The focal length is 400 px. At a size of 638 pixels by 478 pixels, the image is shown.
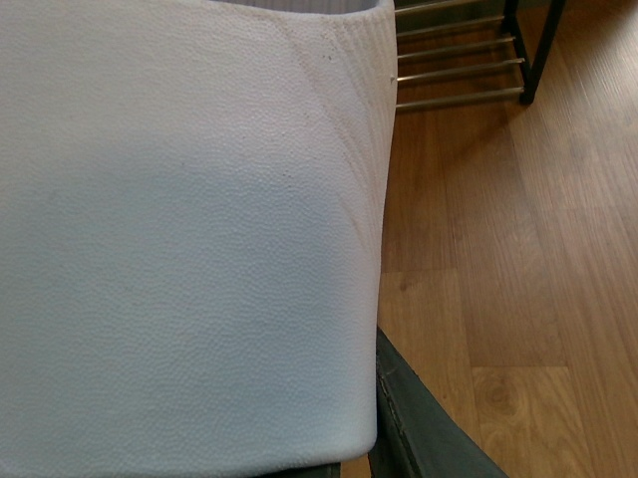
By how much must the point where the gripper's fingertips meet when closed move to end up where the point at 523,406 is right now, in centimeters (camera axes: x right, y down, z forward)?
(22.1, 16.0, 34.0)

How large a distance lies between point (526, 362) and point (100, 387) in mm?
501

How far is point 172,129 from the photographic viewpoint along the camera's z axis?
61mm

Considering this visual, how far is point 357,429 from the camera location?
0.208ft

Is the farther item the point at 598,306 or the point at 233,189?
the point at 598,306

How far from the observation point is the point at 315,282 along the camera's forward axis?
64mm

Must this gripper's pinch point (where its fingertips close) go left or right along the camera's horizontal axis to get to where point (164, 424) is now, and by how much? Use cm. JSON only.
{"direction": "left", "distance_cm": 3.0}

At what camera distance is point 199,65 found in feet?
0.20

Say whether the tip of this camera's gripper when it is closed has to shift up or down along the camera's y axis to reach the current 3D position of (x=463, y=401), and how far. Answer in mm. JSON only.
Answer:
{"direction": "down", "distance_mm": 160}

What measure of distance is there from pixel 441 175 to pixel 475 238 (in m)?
0.12

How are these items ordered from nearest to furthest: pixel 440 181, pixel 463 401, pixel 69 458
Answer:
pixel 69 458
pixel 463 401
pixel 440 181

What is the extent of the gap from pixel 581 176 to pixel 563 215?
0.07m

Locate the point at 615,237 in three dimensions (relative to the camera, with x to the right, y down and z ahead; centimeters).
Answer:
(37.9, -0.8, 50.3)

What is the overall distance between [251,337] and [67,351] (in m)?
0.03

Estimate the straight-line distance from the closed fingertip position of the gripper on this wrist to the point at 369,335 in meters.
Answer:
0.03

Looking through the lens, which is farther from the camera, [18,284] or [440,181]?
[440,181]

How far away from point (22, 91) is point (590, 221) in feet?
2.01

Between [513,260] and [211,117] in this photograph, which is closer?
[211,117]

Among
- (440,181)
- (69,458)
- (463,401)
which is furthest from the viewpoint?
(440,181)

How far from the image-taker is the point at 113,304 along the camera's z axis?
0.193ft

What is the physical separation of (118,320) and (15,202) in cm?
2.4

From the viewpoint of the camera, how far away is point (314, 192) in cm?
6.4

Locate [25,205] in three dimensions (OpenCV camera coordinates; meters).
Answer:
(-0.045, -0.006, 0.060)

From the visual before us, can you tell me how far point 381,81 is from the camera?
7.5cm

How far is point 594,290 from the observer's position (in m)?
0.48

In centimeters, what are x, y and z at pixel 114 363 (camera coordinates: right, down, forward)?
(-3.0, 1.8, 5.8)

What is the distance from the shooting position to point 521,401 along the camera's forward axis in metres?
0.44
